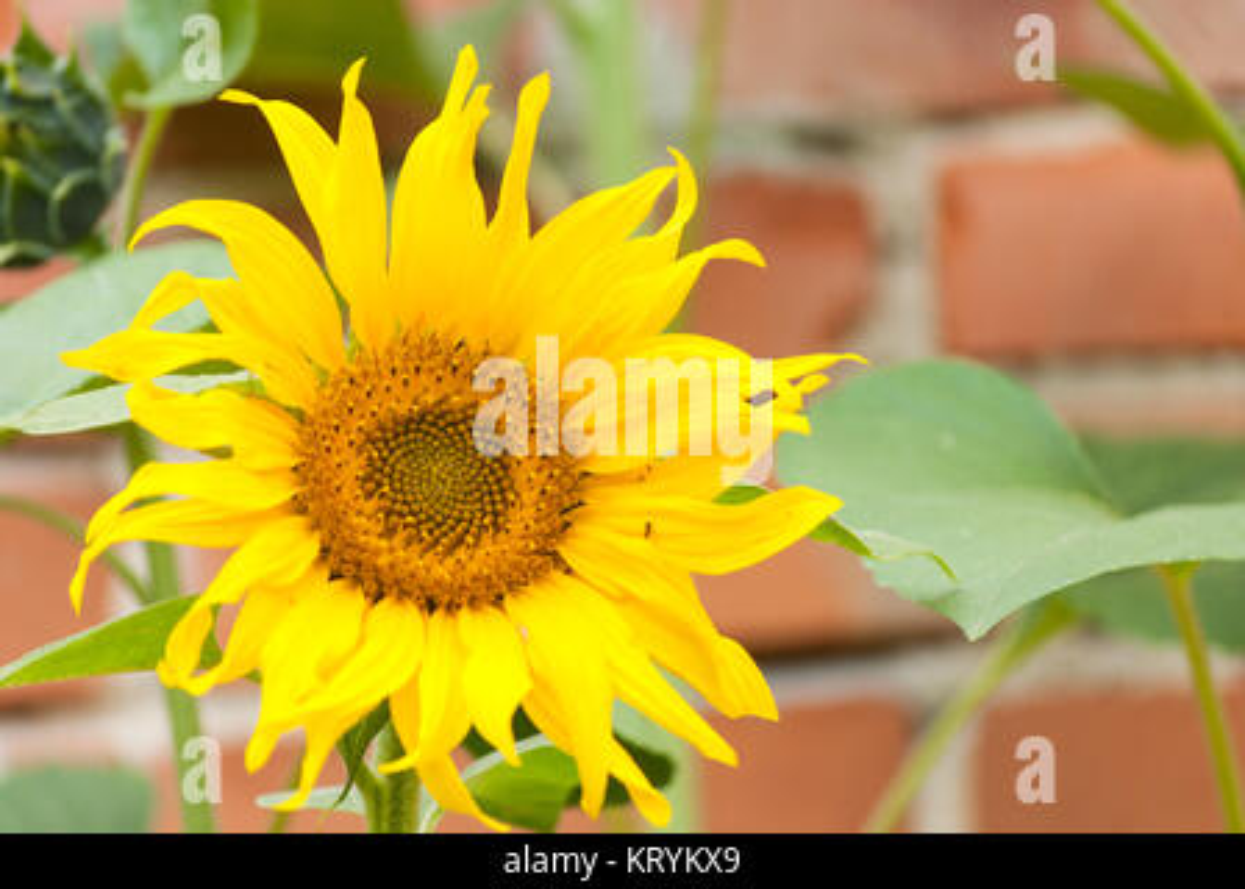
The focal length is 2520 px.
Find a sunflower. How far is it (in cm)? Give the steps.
Pixel: (412, 470)
Edges: (223, 98), (668, 815)
Span in pixels = sqrt((668 - 223)**2 + (815 - 98)**2) = 844 px
True span ~ 17.5 cm
Distance = focal length * true span / span in pixels = 2520 * 17.5 / 844 = 52.3 cm
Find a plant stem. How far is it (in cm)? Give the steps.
Pixel: (162, 554)
Edges: (145, 120), (190, 832)
Span in pixels = sqrt((190 - 145)**2 + (832 - 120)**2) = 713 px
True span ~ 18.5 cm
Distance = focal length * true span / span in pixels = 2520 * 18.5 / 713 = 65.4 cm
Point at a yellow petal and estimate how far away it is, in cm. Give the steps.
Pixel: (357, 218)
Edges: (348, 70), (365, 345)
Span in pixels = sqrt((365 - 348)**2 + (345 - 70)**2) = 276 px
True span ~ 5.7 cm
Distance = focal length * true span / span in pixels = 2520 * 5.7 / 276 = 52.0 cm
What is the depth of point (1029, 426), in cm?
71.4
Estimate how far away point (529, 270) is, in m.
0.530
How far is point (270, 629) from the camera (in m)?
0.502
